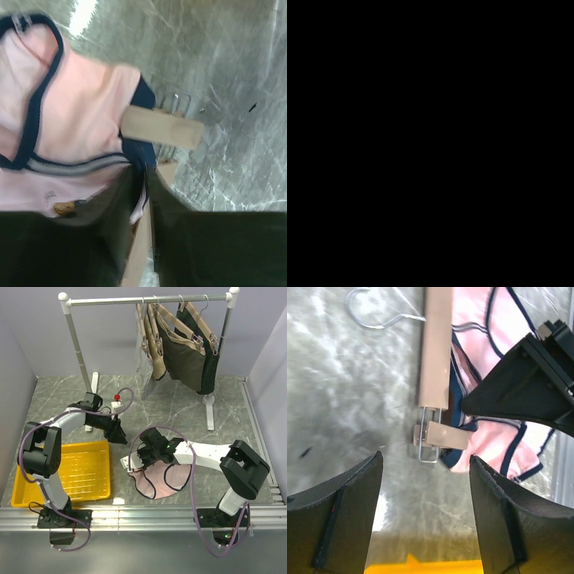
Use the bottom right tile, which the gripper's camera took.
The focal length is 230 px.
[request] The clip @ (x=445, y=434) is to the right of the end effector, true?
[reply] yes
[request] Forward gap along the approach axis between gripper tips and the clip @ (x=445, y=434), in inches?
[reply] 2.4
